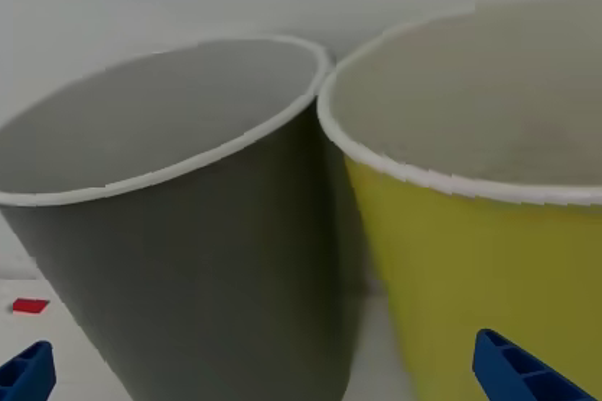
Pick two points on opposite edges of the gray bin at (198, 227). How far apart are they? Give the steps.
True size: about 16.3 cm
Edges: (37, 266), (335, 244)
Apparent size = sqrt((335 - 37)^2 + (266 - 244)^2) = 299 px
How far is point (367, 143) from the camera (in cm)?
28.2
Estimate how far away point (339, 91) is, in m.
0.27
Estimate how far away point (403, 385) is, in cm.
39.4
